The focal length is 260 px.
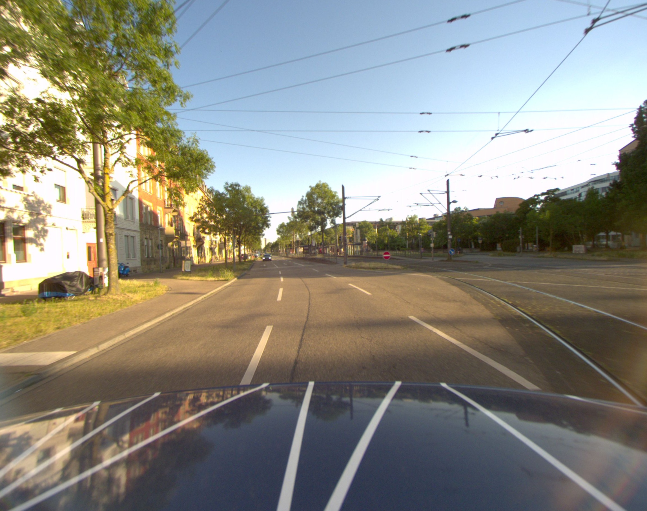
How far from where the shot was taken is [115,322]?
6.44 m

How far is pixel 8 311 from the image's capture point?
322 inches

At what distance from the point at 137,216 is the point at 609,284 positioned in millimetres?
31788

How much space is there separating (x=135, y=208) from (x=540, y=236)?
55727 mm

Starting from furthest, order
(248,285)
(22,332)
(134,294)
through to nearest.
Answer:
(248,285)
(134,294)
(22,332)

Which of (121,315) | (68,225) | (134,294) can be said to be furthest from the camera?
(68,225)

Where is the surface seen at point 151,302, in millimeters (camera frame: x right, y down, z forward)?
(-6226, 1711, 8966)

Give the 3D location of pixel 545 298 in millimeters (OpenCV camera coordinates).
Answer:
(6177, 1189, 7522)

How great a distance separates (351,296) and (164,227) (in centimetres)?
3006

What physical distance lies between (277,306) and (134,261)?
21.9 meters

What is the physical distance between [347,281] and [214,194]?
15.4m

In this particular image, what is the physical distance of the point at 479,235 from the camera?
52.4 m

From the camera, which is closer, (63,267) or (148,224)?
(63,267)

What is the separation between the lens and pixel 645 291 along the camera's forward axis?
7.99 meters

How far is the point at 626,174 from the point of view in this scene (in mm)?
27874

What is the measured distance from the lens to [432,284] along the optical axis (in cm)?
1070

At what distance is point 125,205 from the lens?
22.0 metres

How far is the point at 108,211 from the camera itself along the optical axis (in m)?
8.52

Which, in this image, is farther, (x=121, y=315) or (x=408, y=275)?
(x=408, y=275)

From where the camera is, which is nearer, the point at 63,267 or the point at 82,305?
the point at 82,305

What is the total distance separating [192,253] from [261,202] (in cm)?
1761

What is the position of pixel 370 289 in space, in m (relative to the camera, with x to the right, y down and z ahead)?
(1.79, 1.34, 10.20)

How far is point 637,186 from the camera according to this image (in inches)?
1065
